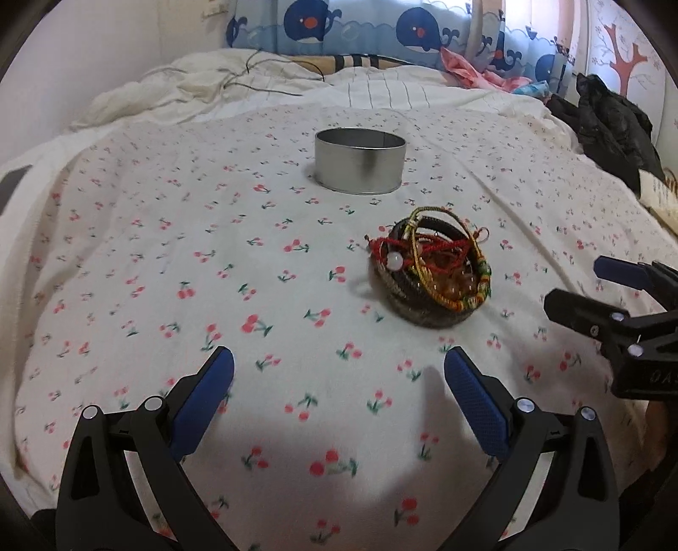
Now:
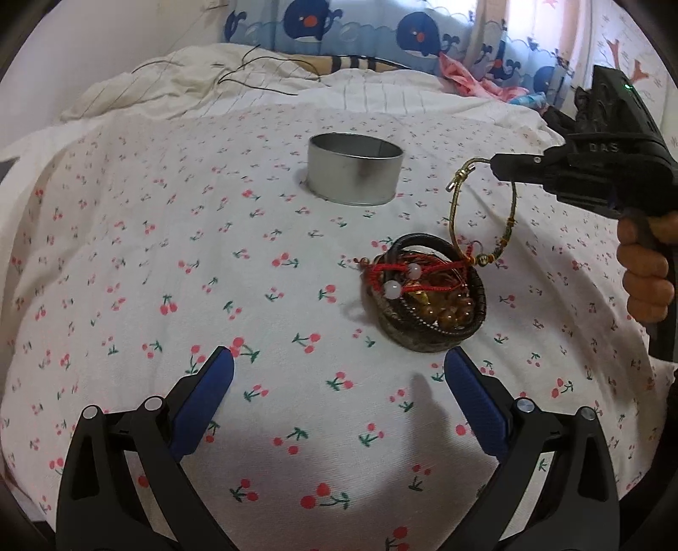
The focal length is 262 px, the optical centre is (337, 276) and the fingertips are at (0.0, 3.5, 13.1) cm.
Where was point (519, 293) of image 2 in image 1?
[524, 270]
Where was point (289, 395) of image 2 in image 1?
[300, 364]
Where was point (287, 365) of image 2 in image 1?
[298, 338]
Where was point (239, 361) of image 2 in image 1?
[252, 336]
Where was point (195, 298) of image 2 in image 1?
[211, 283]
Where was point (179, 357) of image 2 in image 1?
[195, 335]
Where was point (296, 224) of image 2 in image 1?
[306, 213]
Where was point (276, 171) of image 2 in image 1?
[285, 167]
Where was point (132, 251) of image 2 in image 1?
[149, 246]
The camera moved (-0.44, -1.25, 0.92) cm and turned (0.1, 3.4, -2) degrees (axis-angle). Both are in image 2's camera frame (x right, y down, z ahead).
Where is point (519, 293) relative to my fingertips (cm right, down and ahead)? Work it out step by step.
Match in image 1: (524, 270)
Lens distortion: too large to triangulate
Estimated depth ≈ 17.6 cm
Right of the camera ≈ 14.8 cm
Down from the camera ≈ 1.4 cm
From the fingertips = (right, down, depth) - fingertips = (14.8, 1.4, 17.6) - (0.0, 3.5, 13.1) = (14.8, -2.1, 4.5) cm
Between the fingers? no
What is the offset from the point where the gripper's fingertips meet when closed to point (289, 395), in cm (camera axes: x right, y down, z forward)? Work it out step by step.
Match in image 1: (300, 364)
Lens distortion: too large to triangulate
Estimated depth ≈ 11.2 cm
Right of the camera ≈ -2.2 cm
Down from the camera ≈ 5.6 cm
From the fingertips = (right, down, depth) - fingertips = (-2.2, 5.6, 11.2) - (0.0, 3.5, 13.1) = (-2.2, 2.1, -1.9) cm
Between the fingers? maybe
